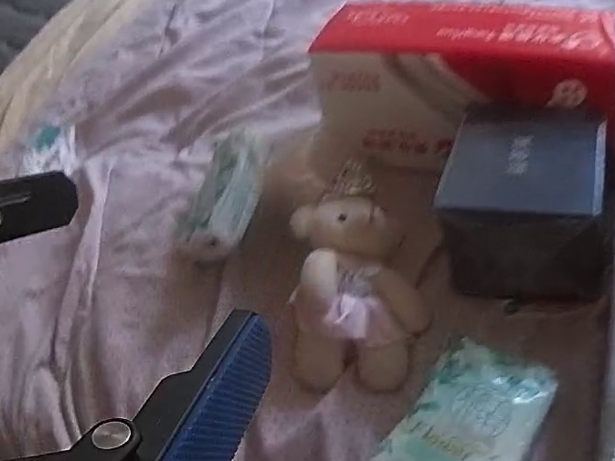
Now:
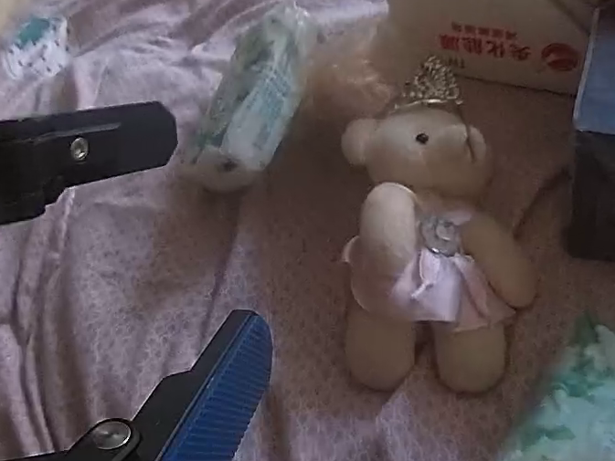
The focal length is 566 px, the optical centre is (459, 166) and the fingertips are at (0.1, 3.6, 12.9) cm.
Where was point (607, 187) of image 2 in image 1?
[467, 244]
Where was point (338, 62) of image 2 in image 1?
[286, 165]
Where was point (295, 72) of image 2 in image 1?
[255, 174]
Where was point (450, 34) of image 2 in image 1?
[369, 137]
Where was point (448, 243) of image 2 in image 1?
[362, 288]
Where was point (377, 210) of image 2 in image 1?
[311, 268]
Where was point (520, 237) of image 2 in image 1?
[420, 283]
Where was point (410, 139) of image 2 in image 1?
[334, 218]
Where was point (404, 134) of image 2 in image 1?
[330, 215]
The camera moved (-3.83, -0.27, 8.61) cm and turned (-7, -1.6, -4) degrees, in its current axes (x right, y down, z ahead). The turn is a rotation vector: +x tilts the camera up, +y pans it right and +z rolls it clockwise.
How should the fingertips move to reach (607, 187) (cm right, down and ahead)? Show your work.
In image 1: (467, 244)
Lens distortion: small
With the camera's turn undone = (467, 244) rotated by (7, 1.6, 4) degrees = (480, 175)
Disparity in x = 480 − 607 = -127 px
Pixels from centre = 480 − 459 = 21 px
Depth = (focal length × move right − pixels from centre × move ahead) / disparity = (566 × (-3.83) − 21 × 8.61) / (-127) = (-2167.78 − 180.81) / (-127) = -2348.59 / (-127) = 18.5 cm
Right of the camera ≈ 5.0 cm
Down from the camera ≈ 0.7 cm
From the fingertips = (right, down, depth) − fingertips = (5.0, 0.7, 18.5) − (0.1, 3.6, 12.9) = (4.9, -2.9, 5.6) cm
Is that point where the fingertips would close? no
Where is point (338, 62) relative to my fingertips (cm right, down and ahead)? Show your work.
In image 1: (286, 165)
Lens distortion: too large to triangulate
Depth ≈ 22.6 cm
Right of the camera ≈ -5.0 cm
Down from the camera ≈ -4.3 cm
From the fingertips = (right, down, depth) − fingertips = (-5.0, -4.3, 22.6) − (0.1, 3.6, 12.9) = (-5.1, -7.9, 9.7) cm
Is that point where the fingertips would close? no
